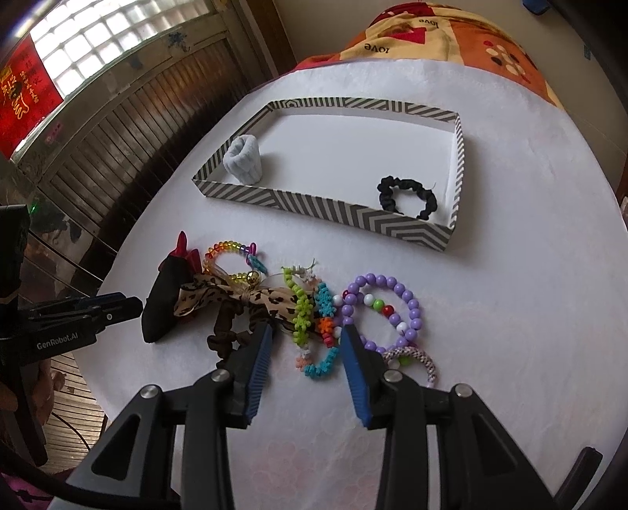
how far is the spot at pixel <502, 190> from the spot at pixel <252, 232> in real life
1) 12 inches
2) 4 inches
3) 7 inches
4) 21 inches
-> 1
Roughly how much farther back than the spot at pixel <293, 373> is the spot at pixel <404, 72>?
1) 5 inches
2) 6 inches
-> 1
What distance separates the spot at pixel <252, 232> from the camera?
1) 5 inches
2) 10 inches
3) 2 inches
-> 2
